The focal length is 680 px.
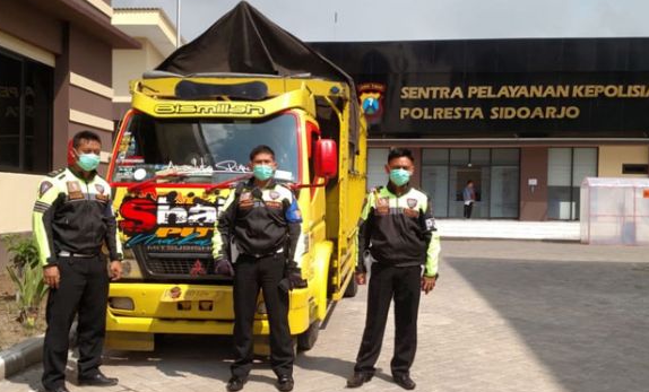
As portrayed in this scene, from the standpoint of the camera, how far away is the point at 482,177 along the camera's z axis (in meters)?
30.4

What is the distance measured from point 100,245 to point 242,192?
1185 mm

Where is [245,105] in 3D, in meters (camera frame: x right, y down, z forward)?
(-0.74, -0.85, 6.36)

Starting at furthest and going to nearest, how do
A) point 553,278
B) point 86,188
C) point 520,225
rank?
1. point 520,225
2. point 553,278
3. point 86,188

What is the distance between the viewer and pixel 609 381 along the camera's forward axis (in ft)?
19.1

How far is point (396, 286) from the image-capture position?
554cm

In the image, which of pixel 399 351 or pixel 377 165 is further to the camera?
pixel 377 165

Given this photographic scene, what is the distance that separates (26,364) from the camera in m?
6.02

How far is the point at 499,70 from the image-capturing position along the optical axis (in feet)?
95.7

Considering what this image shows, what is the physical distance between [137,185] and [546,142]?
25.8 meters

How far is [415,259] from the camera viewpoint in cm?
548

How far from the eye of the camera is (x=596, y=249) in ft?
66.4

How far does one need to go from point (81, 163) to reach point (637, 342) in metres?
5.99

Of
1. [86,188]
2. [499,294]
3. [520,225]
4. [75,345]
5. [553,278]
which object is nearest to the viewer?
[86,188]

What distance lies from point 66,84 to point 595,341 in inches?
377

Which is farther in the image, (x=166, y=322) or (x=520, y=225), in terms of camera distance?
(x=520, y=225)

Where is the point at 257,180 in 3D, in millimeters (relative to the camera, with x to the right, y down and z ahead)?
(-547, -129, 5509)

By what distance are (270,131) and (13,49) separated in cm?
655

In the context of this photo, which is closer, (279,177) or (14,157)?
(279,177)

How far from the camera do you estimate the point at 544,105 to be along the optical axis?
96.0 feet

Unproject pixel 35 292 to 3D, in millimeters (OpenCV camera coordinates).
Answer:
(-3001, 999, 7022)

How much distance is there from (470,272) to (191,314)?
895 centimetres

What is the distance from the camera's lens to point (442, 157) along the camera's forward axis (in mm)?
30519
